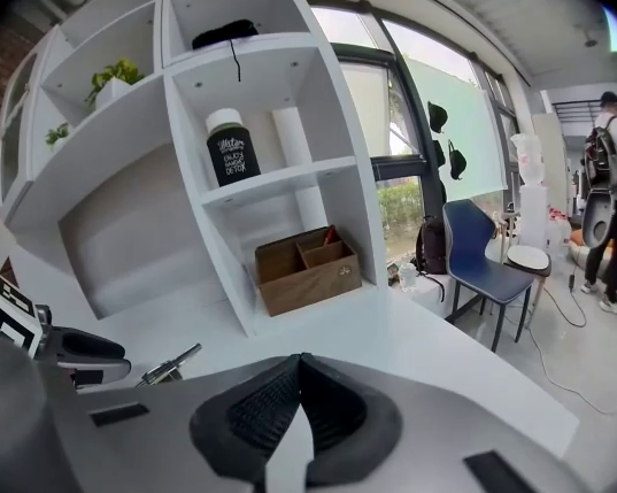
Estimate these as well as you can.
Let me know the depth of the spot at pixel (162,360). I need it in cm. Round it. 24 cm
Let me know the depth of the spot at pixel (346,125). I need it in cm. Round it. 26 cm
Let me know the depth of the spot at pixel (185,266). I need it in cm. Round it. 52 cm
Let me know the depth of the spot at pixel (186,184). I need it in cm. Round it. 22 cm
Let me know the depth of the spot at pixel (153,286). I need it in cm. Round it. 49 cm
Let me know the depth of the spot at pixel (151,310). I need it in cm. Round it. 42 cm
